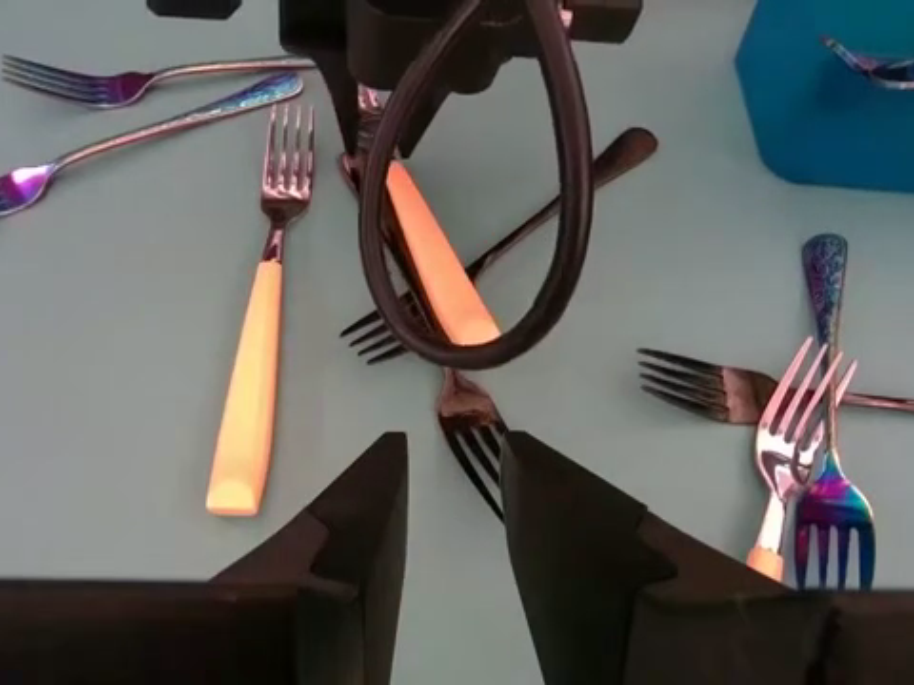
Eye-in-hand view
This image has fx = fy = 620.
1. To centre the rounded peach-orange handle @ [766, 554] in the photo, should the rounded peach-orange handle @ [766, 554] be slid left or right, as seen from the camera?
left
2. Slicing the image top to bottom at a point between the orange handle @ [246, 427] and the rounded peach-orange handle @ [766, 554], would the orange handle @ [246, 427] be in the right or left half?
left
